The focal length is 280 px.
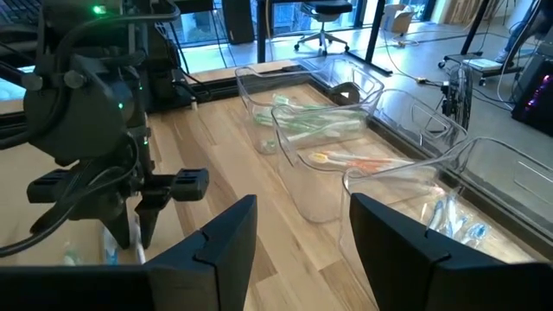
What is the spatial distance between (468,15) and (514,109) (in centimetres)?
297.9

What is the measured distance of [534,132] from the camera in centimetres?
225.7

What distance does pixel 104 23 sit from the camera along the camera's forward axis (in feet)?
0.740

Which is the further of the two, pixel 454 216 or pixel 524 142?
pixel 524 142

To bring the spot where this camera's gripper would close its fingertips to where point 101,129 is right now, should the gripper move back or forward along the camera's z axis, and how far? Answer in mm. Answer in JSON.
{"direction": "forward", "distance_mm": 106}

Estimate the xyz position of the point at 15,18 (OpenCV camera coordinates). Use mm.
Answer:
(-781, -400, 813)

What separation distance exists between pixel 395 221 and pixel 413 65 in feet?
11.924

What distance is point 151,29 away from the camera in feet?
1.703

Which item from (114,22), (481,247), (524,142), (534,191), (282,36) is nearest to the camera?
(114,22)

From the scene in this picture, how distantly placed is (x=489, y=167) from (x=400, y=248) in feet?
7.585

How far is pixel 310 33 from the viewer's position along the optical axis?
367.4 cm

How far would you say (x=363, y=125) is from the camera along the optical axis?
0.563m

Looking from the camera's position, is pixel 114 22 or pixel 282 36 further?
pixel 282 36

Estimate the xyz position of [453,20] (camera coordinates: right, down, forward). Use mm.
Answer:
(2828, -2231, 4577)

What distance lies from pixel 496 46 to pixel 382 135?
4.050m

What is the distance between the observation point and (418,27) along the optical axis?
15.139ft

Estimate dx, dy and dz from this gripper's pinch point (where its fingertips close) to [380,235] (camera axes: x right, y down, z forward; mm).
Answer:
(18, 4, -30)

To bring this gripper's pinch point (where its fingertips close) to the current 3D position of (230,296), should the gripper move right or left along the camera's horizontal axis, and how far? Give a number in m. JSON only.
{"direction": "left", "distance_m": 0.023}

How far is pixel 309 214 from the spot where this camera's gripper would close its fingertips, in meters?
0.299

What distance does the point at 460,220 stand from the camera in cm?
38.1

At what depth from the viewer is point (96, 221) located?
14.76 inches

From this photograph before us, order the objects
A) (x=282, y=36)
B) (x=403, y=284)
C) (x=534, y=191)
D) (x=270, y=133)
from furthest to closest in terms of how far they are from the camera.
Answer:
(x=282, y=36) > (x=534, y=191) > (x=270, y=133) > (x=403, y=284)

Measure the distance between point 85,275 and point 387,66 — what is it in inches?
138.51

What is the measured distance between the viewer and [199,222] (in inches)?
15.05

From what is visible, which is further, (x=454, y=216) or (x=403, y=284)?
(x=454, y=216)

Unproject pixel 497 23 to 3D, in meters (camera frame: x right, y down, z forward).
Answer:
(2.973, -1.818, 3.825)

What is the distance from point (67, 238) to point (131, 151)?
0.193m
